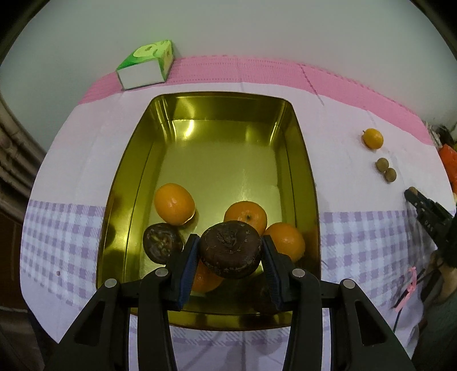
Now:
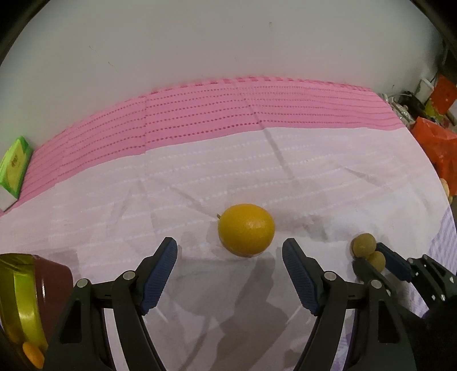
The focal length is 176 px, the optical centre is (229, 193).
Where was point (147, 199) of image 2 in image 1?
[328, 114]
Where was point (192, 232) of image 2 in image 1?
[351, 134]
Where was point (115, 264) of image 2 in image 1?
[319, 133]
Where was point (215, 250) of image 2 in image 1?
[360, 144]
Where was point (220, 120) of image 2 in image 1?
[347, 97]
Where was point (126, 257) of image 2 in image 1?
[325, 132]
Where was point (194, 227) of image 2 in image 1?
[351, 133]
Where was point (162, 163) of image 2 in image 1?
[330, 103]
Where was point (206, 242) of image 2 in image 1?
[357, 140]
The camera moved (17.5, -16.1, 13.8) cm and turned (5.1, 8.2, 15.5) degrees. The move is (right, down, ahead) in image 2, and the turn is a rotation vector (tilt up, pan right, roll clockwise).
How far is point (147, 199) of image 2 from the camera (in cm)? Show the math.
In image 1: (328, 114)
Lens distortion: too large to triangulate
Depth by eye ≈ 15.2 cm
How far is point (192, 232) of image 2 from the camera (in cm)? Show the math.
In image 1: (351, 134)
Lens distortion: too large to triangulate
Depth by eye ≈ 13.9 cm
